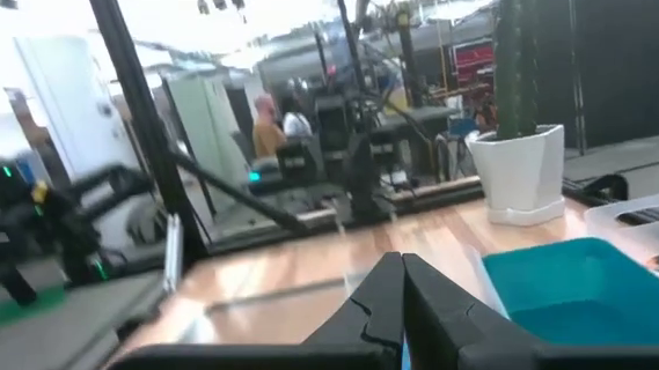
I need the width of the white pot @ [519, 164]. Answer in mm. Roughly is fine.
126
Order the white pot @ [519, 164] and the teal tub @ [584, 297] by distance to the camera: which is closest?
teal tub
